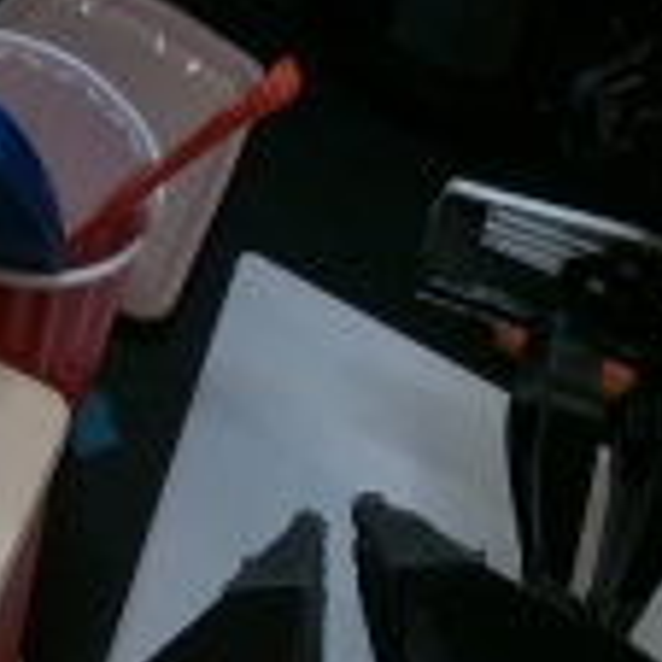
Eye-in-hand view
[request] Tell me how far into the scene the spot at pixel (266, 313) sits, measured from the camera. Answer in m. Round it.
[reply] 0.45 m
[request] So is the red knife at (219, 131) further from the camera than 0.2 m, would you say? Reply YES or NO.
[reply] YES
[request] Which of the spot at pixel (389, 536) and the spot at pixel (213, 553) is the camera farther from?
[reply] The spot at pixel (213, 553)
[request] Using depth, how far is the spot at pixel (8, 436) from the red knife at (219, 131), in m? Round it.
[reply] 0.08 m
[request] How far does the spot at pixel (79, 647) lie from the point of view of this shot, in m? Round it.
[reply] 0.31 m
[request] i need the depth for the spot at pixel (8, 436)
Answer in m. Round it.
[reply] 0.22 m
